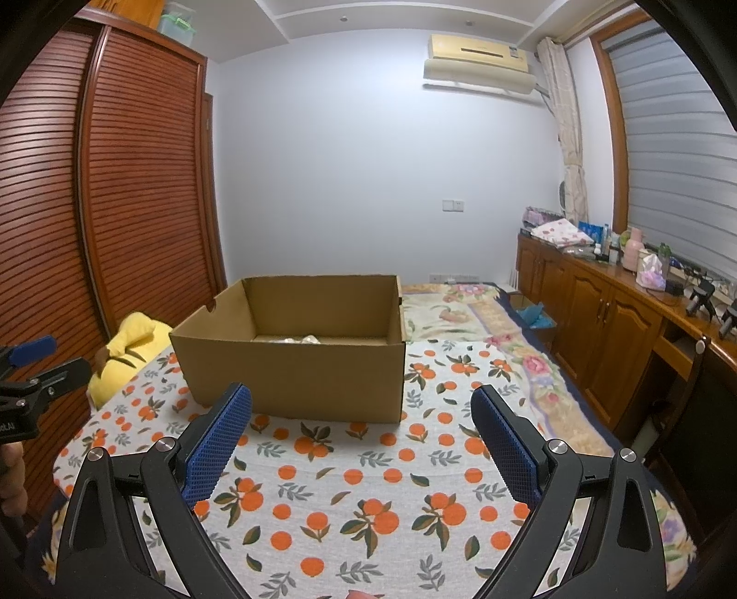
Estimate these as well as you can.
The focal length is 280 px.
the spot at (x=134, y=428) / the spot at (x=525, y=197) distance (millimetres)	2560
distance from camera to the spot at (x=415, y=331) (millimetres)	1127
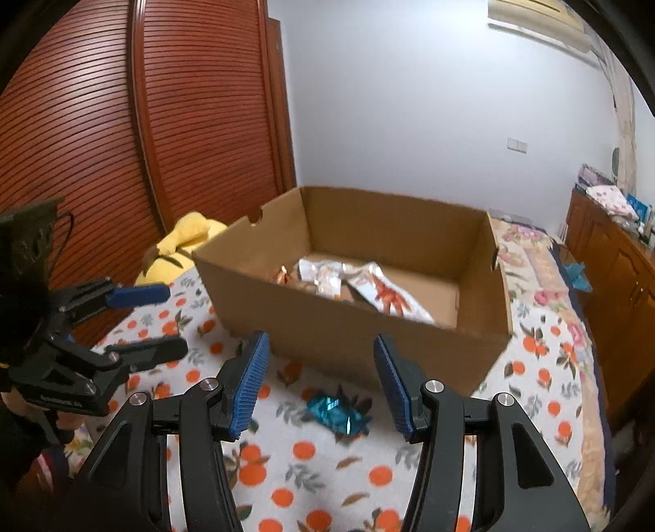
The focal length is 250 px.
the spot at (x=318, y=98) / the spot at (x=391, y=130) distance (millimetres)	696
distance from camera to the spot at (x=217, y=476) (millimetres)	41
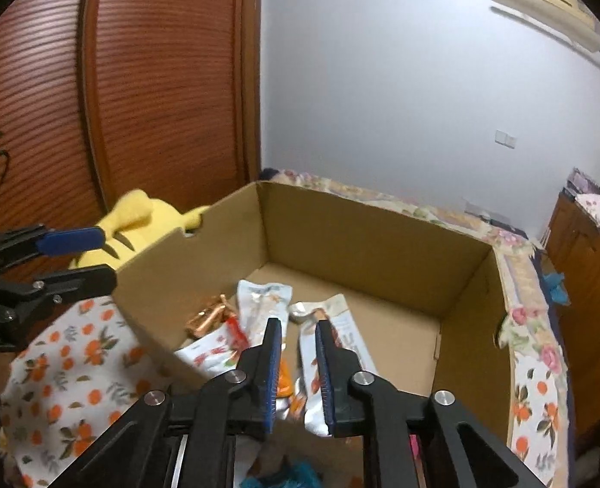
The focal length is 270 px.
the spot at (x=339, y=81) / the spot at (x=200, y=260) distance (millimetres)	1917
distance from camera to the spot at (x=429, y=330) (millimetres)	290
